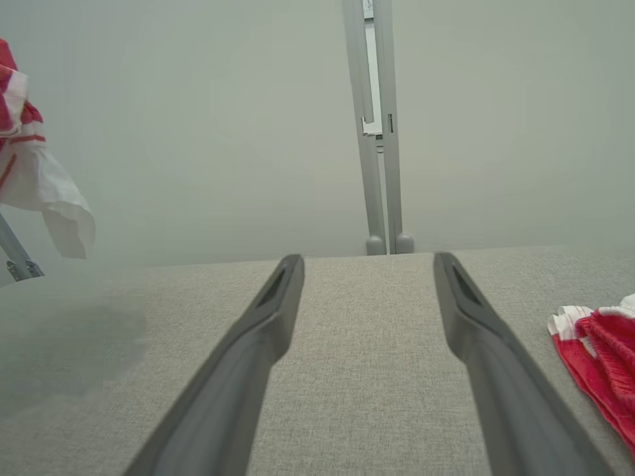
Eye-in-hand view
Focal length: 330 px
Operator: Work out how far the grey post at pixel [388, 163] is from the camera's viewpoint.
Robot: 66.1 centimeters
Operator: From where this photo was taken, how far away is the spot at pixel [403, 351]?
Robot: 27.1 centimeters
Operator: What depth would a depth sensor at the camera report for the spot at pixel [364, 383]?
Robot: 25.1 centimeters
Operator: How far away from the viewer does the spot at pixel [526, 377] sit?
Robot: 6.0 centimeters
Operator: Range to the spot at pixel [192, 283]?
Robot: 45.0 centimeters
